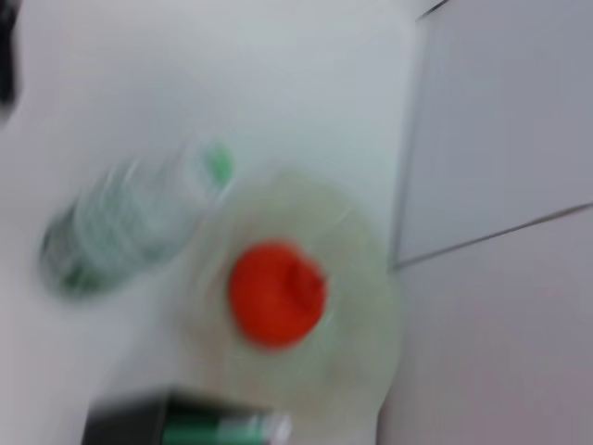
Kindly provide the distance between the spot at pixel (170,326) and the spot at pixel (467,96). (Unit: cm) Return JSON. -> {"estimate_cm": 44.7}
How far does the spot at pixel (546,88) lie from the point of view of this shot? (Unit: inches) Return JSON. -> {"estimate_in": 22.9}
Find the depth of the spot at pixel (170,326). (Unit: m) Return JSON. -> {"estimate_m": 0.438}
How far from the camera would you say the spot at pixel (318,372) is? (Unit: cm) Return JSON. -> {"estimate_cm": 51.0}
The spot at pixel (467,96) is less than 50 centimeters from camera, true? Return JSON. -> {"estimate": false}
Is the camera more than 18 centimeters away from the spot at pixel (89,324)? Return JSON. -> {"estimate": true}
